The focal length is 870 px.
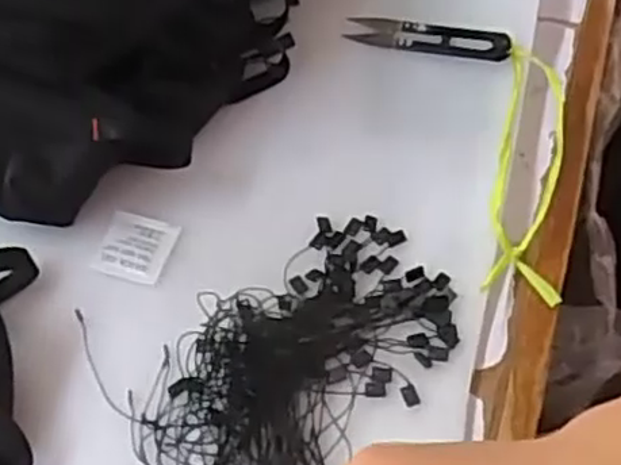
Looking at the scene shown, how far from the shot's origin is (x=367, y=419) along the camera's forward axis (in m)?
0.415

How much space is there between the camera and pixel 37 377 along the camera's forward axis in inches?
17.00

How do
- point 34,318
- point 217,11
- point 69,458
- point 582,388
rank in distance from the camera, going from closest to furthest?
1. point 69,458
2. point 34,318
3. point 217,11
4. point 582,388

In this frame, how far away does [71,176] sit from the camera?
0.455 m

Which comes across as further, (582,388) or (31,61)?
(582,388)

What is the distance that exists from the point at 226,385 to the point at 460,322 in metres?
0.123

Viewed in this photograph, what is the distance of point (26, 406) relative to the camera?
423 mm

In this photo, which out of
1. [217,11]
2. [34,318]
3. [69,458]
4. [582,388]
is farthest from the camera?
[582,388]

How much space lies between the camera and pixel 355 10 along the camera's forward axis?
58.5 centimetres

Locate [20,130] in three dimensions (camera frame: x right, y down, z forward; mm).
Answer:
(-158, -56, 469)

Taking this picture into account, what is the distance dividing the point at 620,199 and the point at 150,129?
26.38 inches

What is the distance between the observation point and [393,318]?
1.452ft

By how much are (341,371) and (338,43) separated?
0.747 feet

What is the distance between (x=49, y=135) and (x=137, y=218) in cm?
6.6

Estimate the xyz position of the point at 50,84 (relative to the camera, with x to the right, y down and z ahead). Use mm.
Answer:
(-139, -79, 459)

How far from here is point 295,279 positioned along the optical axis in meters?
0.461

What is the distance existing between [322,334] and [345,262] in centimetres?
4.5

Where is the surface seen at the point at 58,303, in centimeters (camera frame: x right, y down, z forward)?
(-13.4, 3.8, 45.8)

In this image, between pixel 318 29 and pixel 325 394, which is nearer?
pixel 325 394

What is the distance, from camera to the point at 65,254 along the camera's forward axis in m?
0.472

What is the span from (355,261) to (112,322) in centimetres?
13.2

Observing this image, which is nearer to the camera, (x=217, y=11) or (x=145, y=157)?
(x=145, y=157)

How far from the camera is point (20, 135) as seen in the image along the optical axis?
1.540 ft
